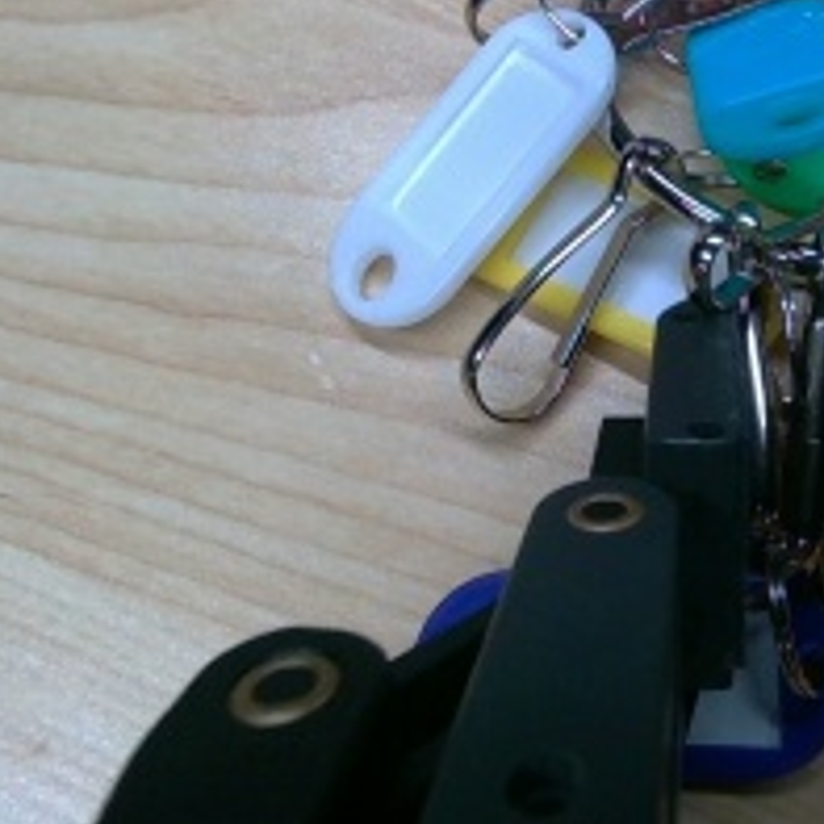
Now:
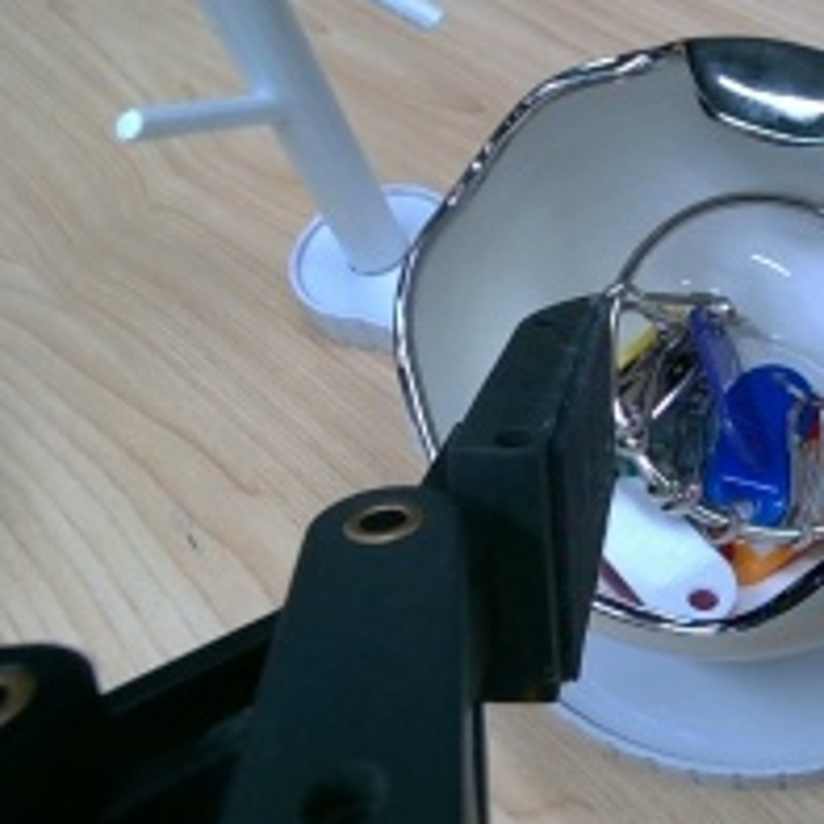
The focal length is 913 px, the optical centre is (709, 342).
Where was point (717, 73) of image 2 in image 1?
out of view
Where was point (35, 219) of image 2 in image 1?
out of view
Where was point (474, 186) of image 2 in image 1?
out of view
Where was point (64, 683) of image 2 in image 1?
on the gripper
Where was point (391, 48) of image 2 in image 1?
out of view
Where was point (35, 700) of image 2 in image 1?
on the gripper
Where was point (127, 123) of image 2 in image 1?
out of view
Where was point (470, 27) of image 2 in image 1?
out of view
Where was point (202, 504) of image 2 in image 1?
out of view
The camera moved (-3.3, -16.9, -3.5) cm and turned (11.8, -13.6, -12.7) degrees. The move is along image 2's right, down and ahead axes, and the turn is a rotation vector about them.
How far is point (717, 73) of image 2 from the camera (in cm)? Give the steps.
Same point in image 1: out of view, so can't triangulate
Depth ≈ 18.0 cm
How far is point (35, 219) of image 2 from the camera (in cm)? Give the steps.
Same point in image 1: out of view, so can't triangulate
Depth ≈ 34.7 cm
